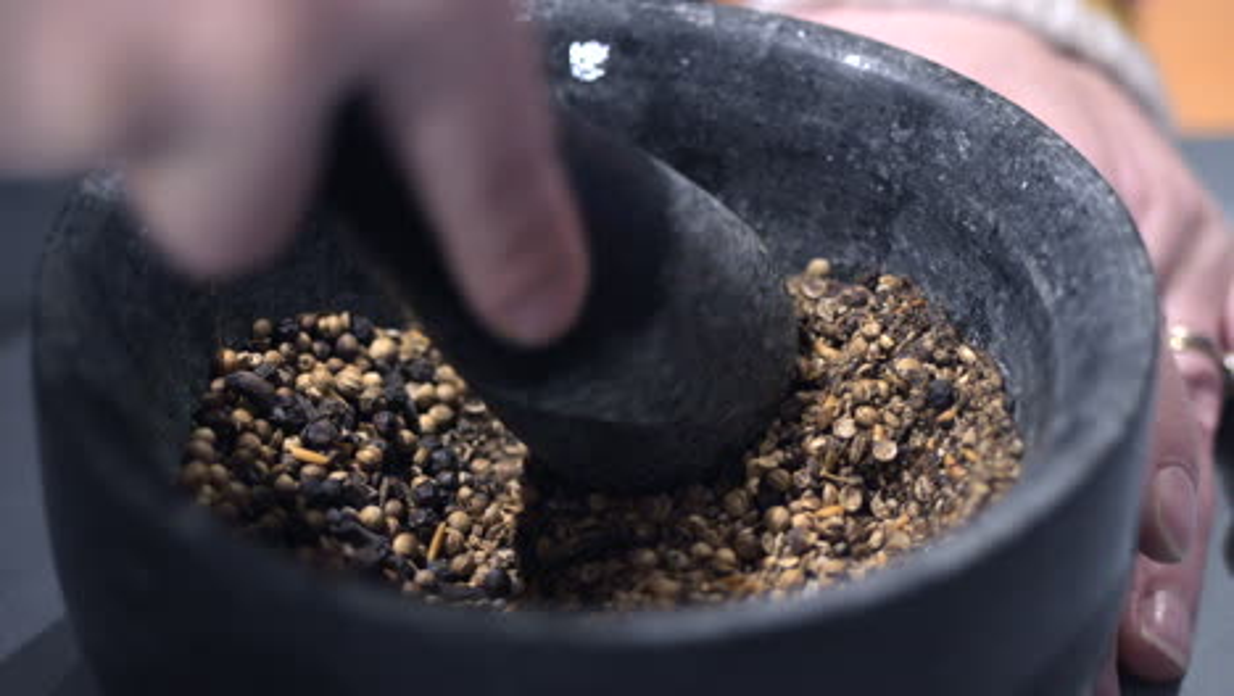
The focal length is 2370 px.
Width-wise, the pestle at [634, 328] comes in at 1.7 inches.
